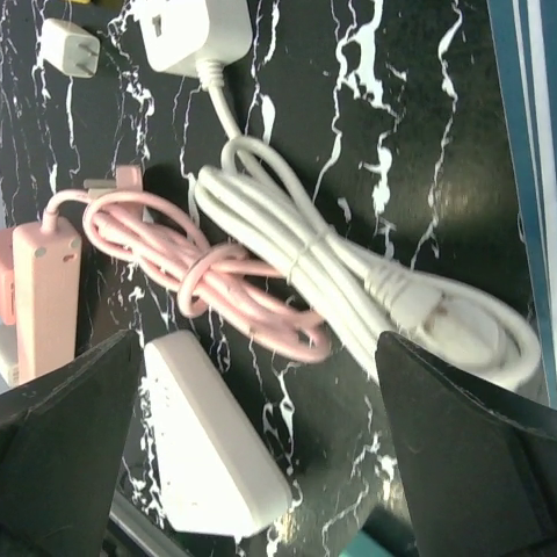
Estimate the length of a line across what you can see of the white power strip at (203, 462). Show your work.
Actual span: about 12.6 cm
Edges: (145, 366), (248, 535)
Span in the image = sqrt((248 - 145)^2 + (535 - 366)^2) = 198 px
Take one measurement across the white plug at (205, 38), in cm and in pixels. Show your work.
Actual span: about 5.7 cm
Edges: (143, 38), (251, 38)
Span in the image = 251 - 143 = 108 px
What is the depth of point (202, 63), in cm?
23.2
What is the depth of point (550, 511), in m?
0.060
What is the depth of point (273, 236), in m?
0.206
